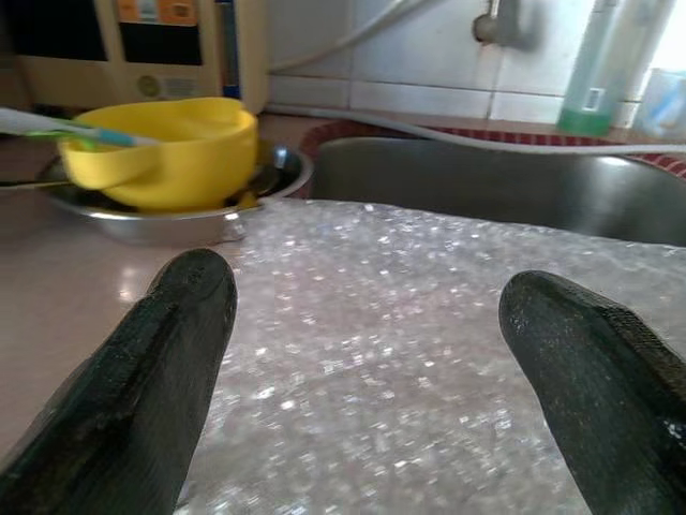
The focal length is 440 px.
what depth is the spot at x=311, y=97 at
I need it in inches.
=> around 22.5 inches
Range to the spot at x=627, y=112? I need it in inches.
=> around 22.7 inches
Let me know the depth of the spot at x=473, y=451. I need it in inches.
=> around 4.9 inches
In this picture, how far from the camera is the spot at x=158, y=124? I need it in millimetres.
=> around 307 millimetres
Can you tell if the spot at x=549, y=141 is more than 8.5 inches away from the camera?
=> yes
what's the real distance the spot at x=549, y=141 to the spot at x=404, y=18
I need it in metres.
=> around 0.233 metres
